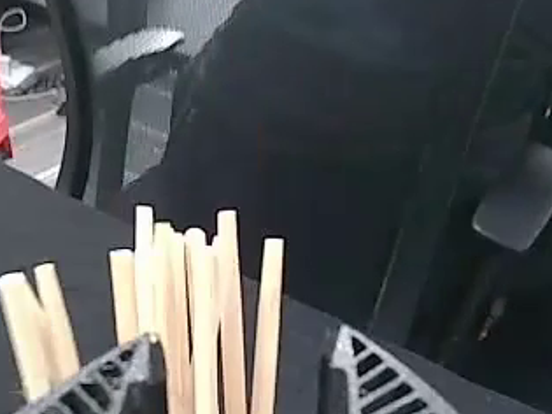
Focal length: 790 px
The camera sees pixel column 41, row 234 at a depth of 50.9 centimeters.
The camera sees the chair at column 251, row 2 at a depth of 64.9 centimeters.
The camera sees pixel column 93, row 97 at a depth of 76.5 centimeters.
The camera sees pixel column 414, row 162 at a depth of 64.6 centimeters.
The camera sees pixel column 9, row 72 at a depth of 199.1 centimeters.
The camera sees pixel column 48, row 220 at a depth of 52.3 centimeters.
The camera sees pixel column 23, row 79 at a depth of 197.9 centimeters.
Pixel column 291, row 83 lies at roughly 67.1 centimeters from the camera.
